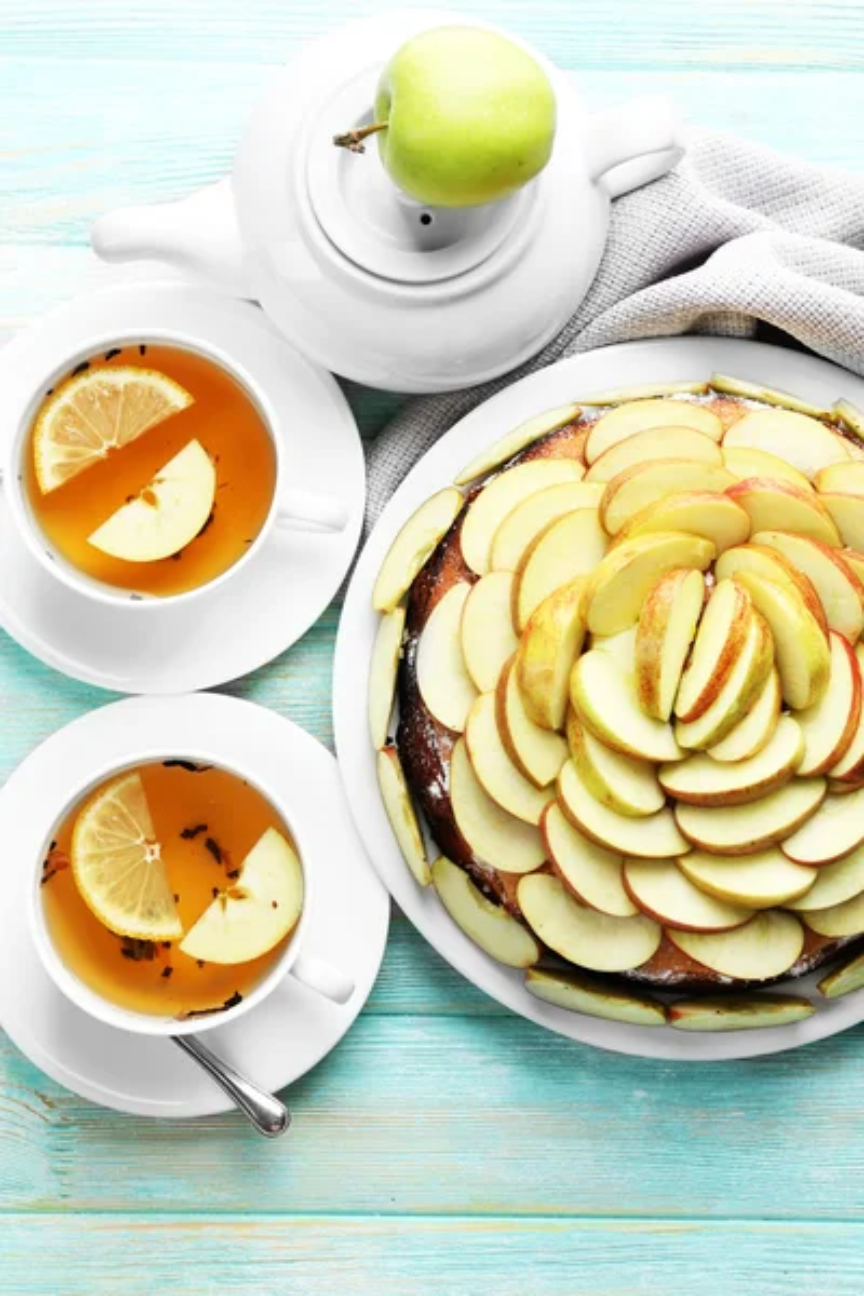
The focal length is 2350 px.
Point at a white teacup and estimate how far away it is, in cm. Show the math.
Location: (201, 1022)
Opposite edges: (33, 875), (353, 983)
Size in the image = sqrt((353 - 33)^2 + (983 - 875)^2) = 338 px
Physical size ≈ 12.3 cm
Distance from the camera = focal length * physical size / size in the image = 2350 * 12.3 / 338 = 85.5 cm
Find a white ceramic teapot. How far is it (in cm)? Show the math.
Location: (387, 240)
Opposite edges: (93, 232), (677, 158)
Size in the image = sqrt((677 - 93)^2 + (232 - 158)^2) = 589 px
Physical size ≈ 21.0 cm
Distance from the camera = focal length * physical size / size in the image = 2350 * 21.0 / 589 = 83.8 cm
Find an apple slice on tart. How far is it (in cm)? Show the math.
Location: (666, 638)
Opposite edges: (649, 713), (683, 569)
Size in the image = sqrt((683 - 649)^2 + (713 - 569)^2) = 148 px
Physical size ≈ 5.0 cm
Distance from the camera = focal length * physical size / size in the image = 2350 * 5.0 / 148 = 79.4 cm
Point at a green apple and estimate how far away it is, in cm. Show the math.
Location: (461, 117)
Opposite edges: (338, 143), (554, 98)
Size in the image = sqrt((554 - 338)^2 + (143 - 98)^2) = 221 px
Physical size ≈ 7.4 cm
Distance from the camera = focal length * physical size / size in the image = 2350 * 7.4 / 221 = 78.7 cm
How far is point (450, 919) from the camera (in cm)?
88.8
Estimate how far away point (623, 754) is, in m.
0.801
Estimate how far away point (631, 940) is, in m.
0.838
